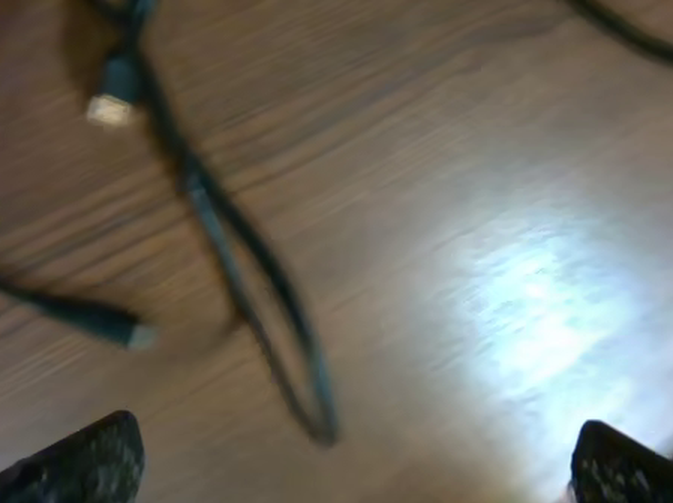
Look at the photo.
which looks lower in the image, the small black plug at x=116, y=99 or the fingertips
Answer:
The fingertips
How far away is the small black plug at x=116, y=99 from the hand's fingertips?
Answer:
Approx. 179 mm
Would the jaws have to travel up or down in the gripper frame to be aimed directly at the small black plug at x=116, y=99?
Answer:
Up
